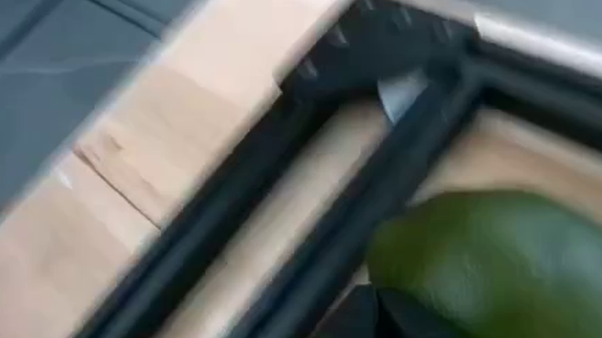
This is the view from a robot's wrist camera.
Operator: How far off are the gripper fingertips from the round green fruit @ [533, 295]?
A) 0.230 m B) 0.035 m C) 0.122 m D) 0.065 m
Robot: B
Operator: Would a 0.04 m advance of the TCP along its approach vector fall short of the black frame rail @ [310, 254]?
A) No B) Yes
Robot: B
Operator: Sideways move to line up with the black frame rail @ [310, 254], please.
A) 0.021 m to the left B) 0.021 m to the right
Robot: A
